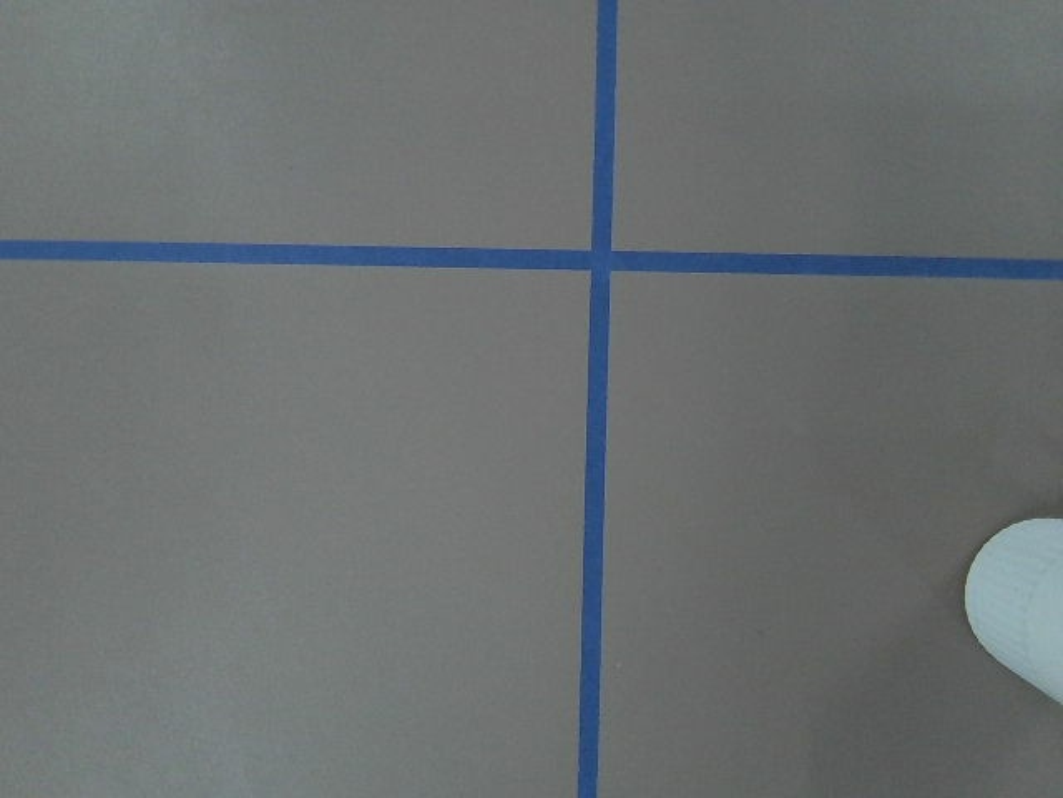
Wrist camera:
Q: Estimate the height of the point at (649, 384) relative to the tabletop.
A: 0.000m
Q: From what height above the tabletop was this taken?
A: 0.382m
